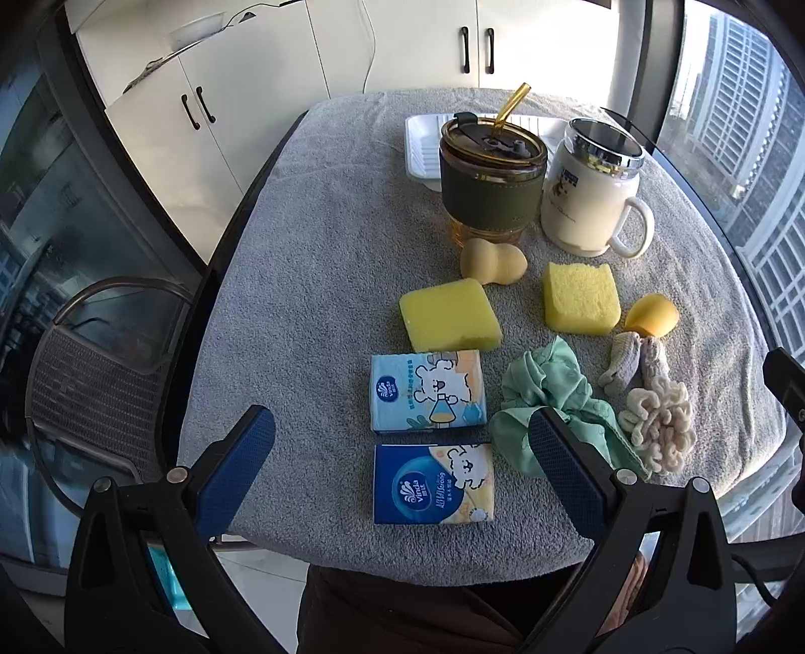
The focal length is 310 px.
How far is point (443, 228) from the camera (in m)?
0.300
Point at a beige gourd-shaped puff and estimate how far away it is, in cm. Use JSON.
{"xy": [487, 262], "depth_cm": 23.5}
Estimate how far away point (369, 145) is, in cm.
41.3
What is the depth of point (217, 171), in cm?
79.7
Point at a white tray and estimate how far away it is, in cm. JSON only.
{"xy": [423, 130], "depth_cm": 40.4}
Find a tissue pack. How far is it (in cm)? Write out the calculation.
Position in the image: (423, 391)
Endpoints: (370, 394), (483, 388)
Span in pixels = √((483 - 370)² + (394 - 388)²) = 113 px
Actual span ≈ 7.3 cm
Depth = focal length · actual span / span in pixels = 310 · 7.3 / 113 = 20.0 cm
